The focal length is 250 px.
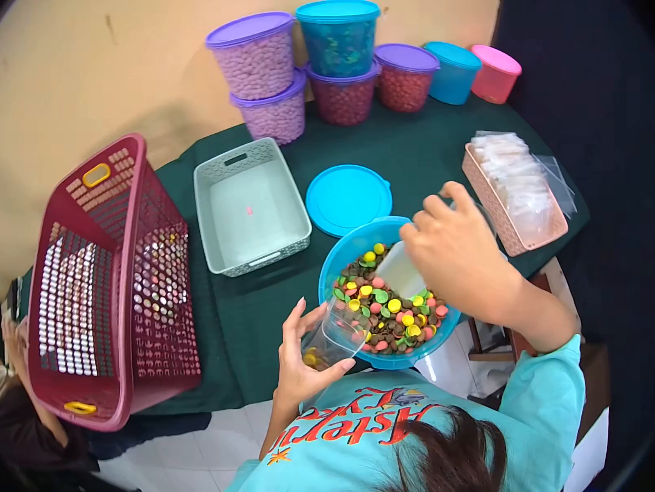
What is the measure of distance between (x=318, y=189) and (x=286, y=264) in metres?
0.194

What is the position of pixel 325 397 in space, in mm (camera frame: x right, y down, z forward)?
(-1, 223, 322)

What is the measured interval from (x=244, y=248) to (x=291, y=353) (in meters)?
0.350

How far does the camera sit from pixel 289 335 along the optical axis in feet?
0.900

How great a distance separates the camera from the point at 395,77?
2.031ft

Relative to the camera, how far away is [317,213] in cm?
58.4

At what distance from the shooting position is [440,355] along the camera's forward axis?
114.2 centimetres

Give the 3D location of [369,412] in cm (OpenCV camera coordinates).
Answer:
(5.1, 19.9, 25.0)

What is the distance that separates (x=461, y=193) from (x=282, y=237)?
0.443 m

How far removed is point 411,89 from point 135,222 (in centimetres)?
77.5

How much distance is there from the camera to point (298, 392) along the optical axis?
263mm

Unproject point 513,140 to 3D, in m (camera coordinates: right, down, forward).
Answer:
(0.519, -0.284, 0.505)

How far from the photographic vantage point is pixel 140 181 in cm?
33.6

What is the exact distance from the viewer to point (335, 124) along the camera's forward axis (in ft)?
2.154

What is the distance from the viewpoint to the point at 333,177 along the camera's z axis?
1.946 ft

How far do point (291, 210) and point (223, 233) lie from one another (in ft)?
0.579

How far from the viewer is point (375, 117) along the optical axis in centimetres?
64.8

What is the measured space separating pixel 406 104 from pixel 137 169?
0.696 meters
